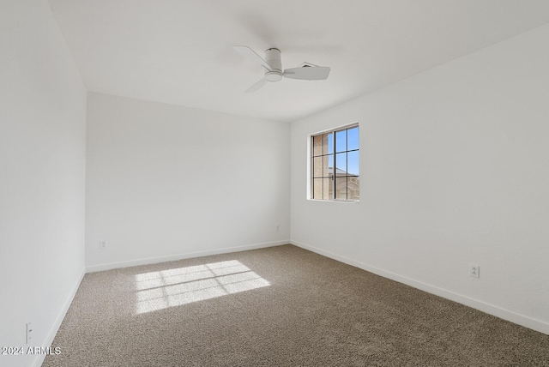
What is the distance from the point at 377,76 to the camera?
300cm

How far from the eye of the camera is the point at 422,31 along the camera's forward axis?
2.13 m

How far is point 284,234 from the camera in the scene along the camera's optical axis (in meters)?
5.11

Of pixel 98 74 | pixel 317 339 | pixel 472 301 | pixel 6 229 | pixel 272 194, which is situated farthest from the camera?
pixel 272 194

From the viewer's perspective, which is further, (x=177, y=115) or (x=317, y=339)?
(x=177, y=115)

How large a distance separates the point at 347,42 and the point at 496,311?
2.75 m

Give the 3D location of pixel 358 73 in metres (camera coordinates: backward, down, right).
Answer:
(-2.91, -1.25, 0.96)

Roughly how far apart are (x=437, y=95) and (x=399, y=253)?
1.84m

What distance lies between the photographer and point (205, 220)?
14.1ft

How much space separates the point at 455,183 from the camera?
102 inches

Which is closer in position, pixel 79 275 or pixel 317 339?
pixel 317 339

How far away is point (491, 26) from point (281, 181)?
3.64 meters

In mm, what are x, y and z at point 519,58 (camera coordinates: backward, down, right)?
(-2182, -1058, 2075)

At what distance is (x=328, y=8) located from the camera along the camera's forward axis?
1876mm

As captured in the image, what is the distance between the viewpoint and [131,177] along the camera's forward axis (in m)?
3.73

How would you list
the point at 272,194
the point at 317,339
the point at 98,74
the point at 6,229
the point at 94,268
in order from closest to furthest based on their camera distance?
the point at 6,229, the point at 317,339, the point at 98,74, the point at 94,268, the point at 272,194

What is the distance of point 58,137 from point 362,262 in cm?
367

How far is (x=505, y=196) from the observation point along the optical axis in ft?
7.41

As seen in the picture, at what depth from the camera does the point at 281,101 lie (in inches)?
152

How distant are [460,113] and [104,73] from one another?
3855 mm

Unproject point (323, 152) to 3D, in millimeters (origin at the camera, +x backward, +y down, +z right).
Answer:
(-4574, -556, 876)

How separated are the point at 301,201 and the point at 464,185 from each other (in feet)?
8.92
